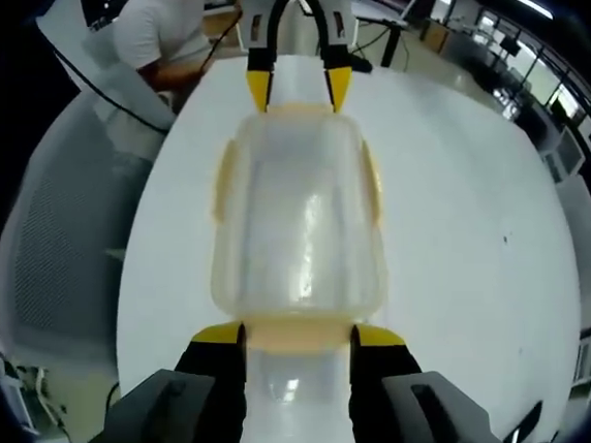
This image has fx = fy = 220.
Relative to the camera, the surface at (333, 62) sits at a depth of 14.8 cm.
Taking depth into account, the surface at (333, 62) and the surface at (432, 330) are 29.3 cm apart.
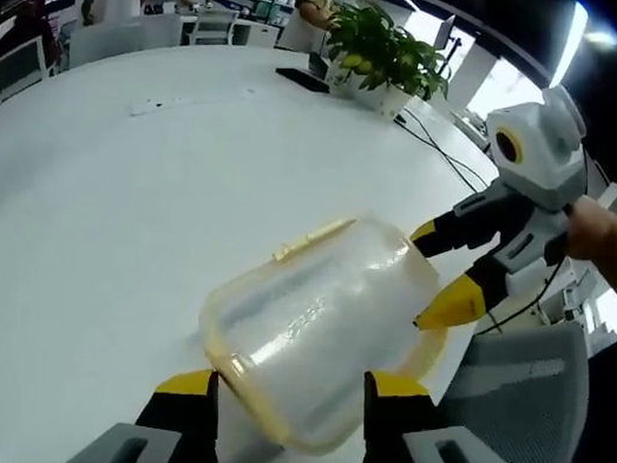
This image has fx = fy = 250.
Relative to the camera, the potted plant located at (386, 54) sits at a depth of 53.6 cm.
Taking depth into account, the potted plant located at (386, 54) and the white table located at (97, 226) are 73.0 cm apart.
